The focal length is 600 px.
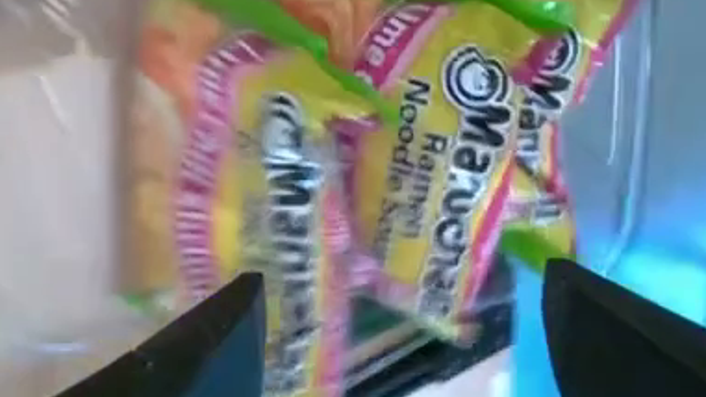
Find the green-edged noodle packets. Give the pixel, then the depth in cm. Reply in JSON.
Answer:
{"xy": [377, 186], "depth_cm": 19.7}

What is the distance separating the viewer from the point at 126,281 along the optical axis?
0.814 feet

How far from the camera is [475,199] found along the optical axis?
19.2 cm

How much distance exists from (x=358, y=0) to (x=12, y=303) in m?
0.173

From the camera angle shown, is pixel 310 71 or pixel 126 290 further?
pixel 126 290

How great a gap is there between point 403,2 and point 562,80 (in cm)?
5.7

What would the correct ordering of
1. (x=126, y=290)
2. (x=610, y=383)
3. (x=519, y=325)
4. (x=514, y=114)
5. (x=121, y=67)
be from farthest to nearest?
(x=519, y=325)
(x=126, y=290)
(x=121, y=67)
(x=514, y=114)
(x=610, y=383)

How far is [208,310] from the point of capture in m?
0.086

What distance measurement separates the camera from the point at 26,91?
0.204 meters

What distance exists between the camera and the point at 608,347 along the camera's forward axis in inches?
3.27

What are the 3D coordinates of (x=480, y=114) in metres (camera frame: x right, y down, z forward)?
(0.039, -0.026, 0.184)

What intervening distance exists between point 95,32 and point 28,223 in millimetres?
76

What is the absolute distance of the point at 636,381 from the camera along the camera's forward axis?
3.02 inches

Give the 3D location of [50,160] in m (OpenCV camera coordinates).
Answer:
(-0.111, -0.014, 0.216)

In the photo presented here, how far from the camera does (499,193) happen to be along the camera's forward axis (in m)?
0.193

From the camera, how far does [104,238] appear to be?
237mm

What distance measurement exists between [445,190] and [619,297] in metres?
0.104

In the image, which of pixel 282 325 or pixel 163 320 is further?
pixel 163 320
